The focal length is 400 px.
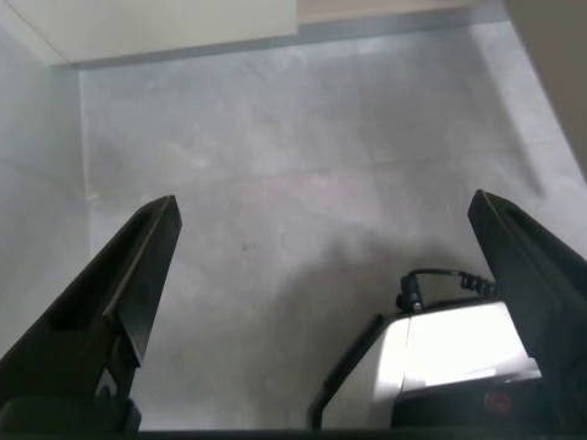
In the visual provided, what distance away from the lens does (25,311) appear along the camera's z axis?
1.826ft

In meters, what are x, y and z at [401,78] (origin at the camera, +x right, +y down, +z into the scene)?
(0.219, -0.286, 0.807)

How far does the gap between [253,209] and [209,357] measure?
282 millimetres

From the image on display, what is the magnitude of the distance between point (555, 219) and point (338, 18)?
55.7cm

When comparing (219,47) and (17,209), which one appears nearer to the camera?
(17,209)

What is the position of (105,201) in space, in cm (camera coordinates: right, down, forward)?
(-36.1, -3.6, 76.5)

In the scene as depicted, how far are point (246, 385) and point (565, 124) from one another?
2.301 feet

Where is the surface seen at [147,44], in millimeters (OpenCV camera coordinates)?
(-246, -296, 673)

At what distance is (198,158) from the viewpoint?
30.68 inches

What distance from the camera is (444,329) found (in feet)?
1.579

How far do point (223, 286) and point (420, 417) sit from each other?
403mm

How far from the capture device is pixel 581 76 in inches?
22.92

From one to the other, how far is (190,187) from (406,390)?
1.714 feet

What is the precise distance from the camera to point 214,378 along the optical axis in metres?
0.708

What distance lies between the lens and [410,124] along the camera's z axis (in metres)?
0.790

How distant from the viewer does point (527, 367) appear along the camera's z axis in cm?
48.6

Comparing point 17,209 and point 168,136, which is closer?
point 17,209

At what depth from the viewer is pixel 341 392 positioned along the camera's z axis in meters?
0.484

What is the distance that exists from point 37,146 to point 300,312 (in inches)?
20.30

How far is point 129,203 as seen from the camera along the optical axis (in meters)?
0.763

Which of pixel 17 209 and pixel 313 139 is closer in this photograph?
pixel 17 209
